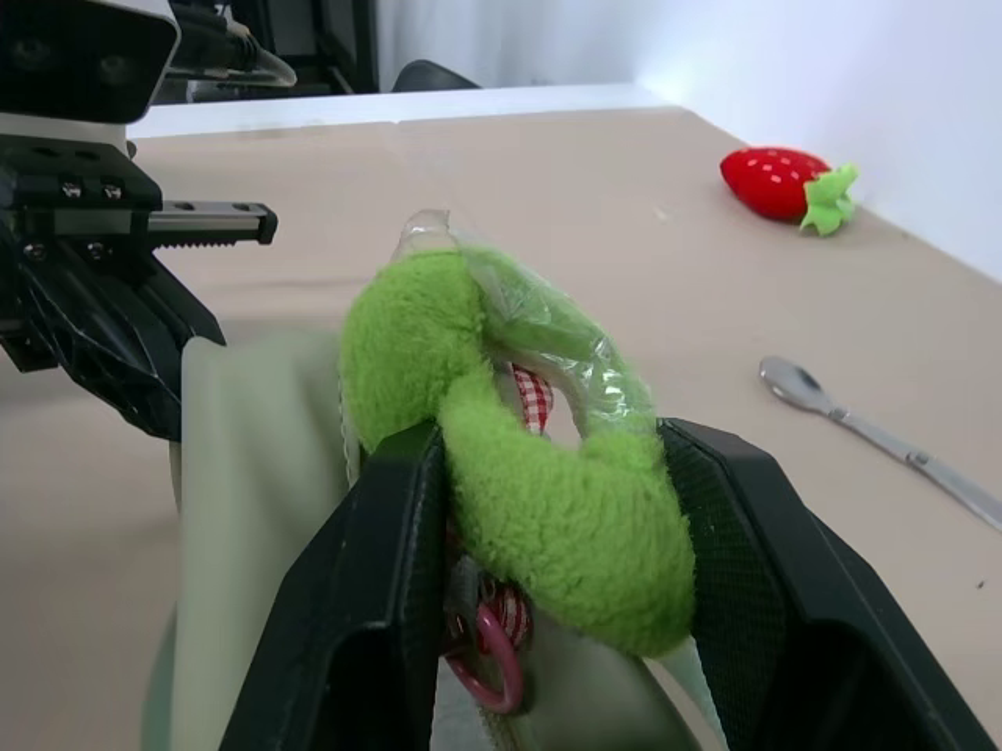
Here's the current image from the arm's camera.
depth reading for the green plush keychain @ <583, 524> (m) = 0.072
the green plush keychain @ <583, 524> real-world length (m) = 0.062
